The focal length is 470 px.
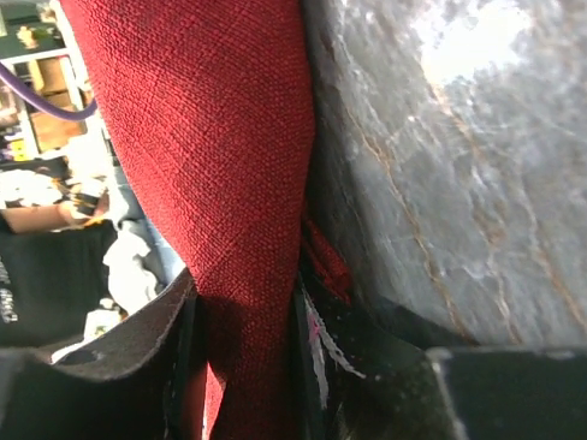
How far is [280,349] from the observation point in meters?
0.111

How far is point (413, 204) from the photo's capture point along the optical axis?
89 millimetres

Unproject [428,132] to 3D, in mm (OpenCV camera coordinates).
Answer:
(22, -14, 79)

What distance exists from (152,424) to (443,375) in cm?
4.4

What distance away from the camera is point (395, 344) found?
82 millimetres

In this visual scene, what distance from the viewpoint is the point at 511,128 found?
64 mm

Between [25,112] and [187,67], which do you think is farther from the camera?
[25,112]

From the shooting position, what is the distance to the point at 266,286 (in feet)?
0.347

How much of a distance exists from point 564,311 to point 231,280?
0.063m

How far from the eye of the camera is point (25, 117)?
309.1cm

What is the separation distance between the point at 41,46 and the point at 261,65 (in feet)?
13.183

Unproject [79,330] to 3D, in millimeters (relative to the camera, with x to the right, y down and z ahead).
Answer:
(-475, 245, 1018)

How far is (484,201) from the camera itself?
72mm

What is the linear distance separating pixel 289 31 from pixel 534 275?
66 millimetres

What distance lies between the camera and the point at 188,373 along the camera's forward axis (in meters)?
0.095

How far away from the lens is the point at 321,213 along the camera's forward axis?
12.7cm

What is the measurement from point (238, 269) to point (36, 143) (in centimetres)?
350.0

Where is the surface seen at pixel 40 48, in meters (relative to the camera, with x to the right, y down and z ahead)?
(-1.927, -1.305, 3.369)

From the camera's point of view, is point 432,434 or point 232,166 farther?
point 232,166

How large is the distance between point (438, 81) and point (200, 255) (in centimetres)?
6.1

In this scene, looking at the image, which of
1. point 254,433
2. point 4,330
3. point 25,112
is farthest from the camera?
point 25,112

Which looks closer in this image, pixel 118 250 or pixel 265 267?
pixel 265 267

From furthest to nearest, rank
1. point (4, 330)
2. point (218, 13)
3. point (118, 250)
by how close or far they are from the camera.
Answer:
1. point (4, 330)
2. point (118, 250)
3. point (218, 13)
